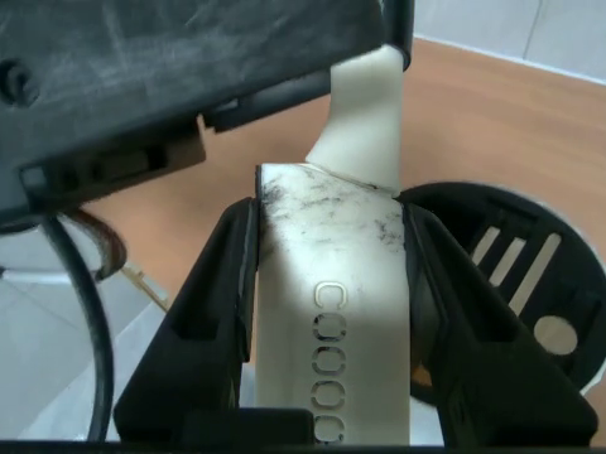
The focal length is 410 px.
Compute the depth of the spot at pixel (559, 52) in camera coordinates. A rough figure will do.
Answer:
0.60m
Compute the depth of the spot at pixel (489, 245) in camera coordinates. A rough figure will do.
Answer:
0.25m
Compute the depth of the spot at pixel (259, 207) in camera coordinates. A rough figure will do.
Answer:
0.14m
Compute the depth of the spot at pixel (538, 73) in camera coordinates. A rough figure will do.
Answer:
0.64m
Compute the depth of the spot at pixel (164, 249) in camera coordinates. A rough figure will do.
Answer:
0.55m
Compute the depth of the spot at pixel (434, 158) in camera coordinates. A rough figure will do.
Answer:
0.59m
